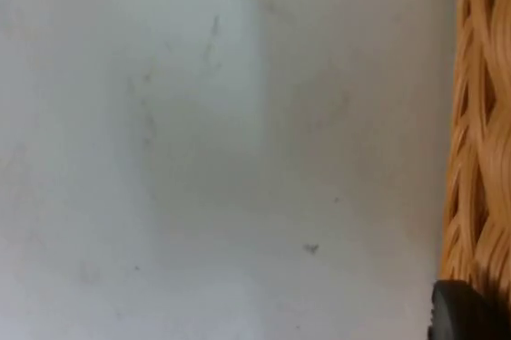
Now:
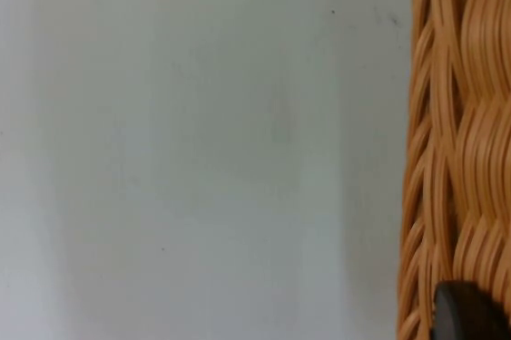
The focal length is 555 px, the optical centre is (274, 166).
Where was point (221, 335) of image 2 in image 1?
out of view
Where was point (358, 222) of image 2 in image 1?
out of view
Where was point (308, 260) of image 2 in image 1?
out of view
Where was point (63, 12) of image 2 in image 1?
out of view
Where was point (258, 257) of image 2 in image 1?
out of view
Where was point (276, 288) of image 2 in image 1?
out of view
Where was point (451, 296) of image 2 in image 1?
on the gripper
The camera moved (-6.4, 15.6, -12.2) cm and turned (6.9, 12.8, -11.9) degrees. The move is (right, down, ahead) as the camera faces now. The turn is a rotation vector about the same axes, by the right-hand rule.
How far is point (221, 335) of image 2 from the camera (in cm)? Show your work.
In image 1: out of view, so can't triangulate
Estimated depth ≈ 25.0 cm
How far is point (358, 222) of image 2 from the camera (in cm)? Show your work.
In image 1: out of view, so can't triangulate
Estimated depth ≈ 27.6 cm
